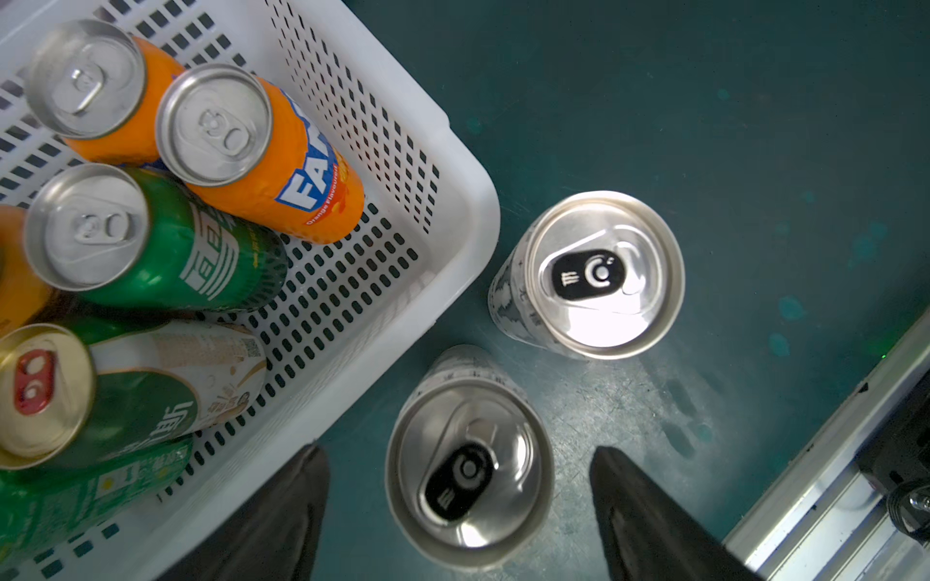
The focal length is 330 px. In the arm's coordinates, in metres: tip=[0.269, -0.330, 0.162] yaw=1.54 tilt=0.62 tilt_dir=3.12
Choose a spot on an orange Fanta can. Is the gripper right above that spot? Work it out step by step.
Orange Fanta can: pixel (240, 142)
Spot straight below the gripper: (460, 453)
Offset right in the image ≈ -0.098 m
Offset up in the image ≈ 0.115 m
Image right, in the arm's axes = (cos(yaw), sin(yaw)) = (cos(1.54), sin(1.54)) = (0.031, 1.000)
Image up, in the arm's axes = (-sin(yaw), cos(yaw)) = (-1.000, 0.031)
Move = offset right · image right + offset up · image up = -0.098 · (0.031, 1.000) + 0.115 · (-1.000, 0.031) = (-0.118, -0.094) m
Goal = tip + move = (0.269, -0.330) + (-0.118, -0.094) = (0.151, -0.424) m
Distance to move = √((-0.118)² + (-0.094)²) = 0.151 m
Lined up (within 0.02 m)? 0.151 ≥ 0.02, so no
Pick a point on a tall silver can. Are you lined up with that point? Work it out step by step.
Tall silver can: pixel (470, 470)
Spot straight below the gripper: (460, 453)
Offset right in the image ≈ 0.003 m
Offset up in the image ≈ -0.004 m
Image right, in the arm's axes = (cos(yaw), sin(yaw)) = (cos(1.54), sin(1.54)) = (0.031, 1.000)
Image up, in the arm's axes = (-sin(yaw), cos(yaw)) = (-1.000, 0.031)
Move = offset right · image right + offset up · image up = 0.003 · (0.031, 1.000) + (-0.004) · (-1.000, 0.031) = (0.004, 0.003) m
Goal = tip + move = (0.269, -0.330) + (0.004, 0.003) = (0.273, -0.327) m
Distance to move = √(0.004² + 0.003²) = 0.005 m
Lined up (within 0.02 m)? 0.005 < 0.02, so yes
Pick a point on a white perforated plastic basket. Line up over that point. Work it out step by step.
White perforated plastic basket: pixel (369, 289)
Spot straight below the gripper: (460, 453)
Offset right in the image ≈ -0.070 m
Offset up in the image ≈ 0.068 m
Image right, in the arm's axes = (cos(yaw), sin(yaw)) = (cos(1.54), sin(1.54)) = (0.031, 1.000)
Image up, in the arm's axes = (-sin(yaw), cos(yaw)) = (-1.000, 0.031)
Move = offset right · image right + offset up · image up = -0.070 · (0.031, 1.000) + 0.068 · (-1.000, 0.031) = (-0.070, -0.068) m
Goal = tip + move = (0.269, -0.330) + (-0.070, -0.068) = (0.199, -0.398) m
Distance to move = √((-0.070)² + (-0.068)²) = 0.098 m
Lined up before moving (within 0.02 m)? 0.098 ≥ 0.02, so no
